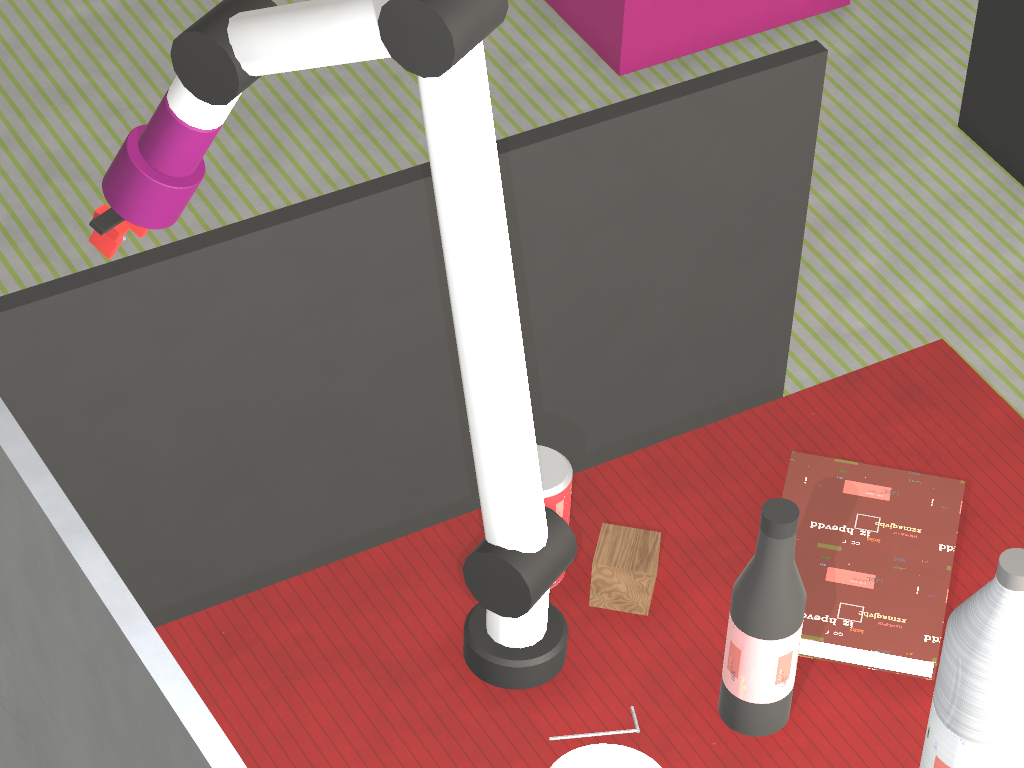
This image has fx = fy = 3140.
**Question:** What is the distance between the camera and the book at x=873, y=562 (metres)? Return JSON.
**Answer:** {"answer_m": 2.73}

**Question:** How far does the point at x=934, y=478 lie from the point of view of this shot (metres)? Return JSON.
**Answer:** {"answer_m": 2.82}

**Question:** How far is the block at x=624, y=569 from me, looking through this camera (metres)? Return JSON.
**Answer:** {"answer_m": 2.67}

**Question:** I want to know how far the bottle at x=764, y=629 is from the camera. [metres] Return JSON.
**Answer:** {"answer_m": 2.52}

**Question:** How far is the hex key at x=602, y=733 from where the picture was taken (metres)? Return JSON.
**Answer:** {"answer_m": 2.60}

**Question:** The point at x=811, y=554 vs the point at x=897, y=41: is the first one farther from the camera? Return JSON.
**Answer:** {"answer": false}

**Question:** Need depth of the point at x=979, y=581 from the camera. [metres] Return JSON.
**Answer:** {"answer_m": 2.75}

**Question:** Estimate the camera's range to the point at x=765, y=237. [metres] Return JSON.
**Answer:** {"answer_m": 3.17}

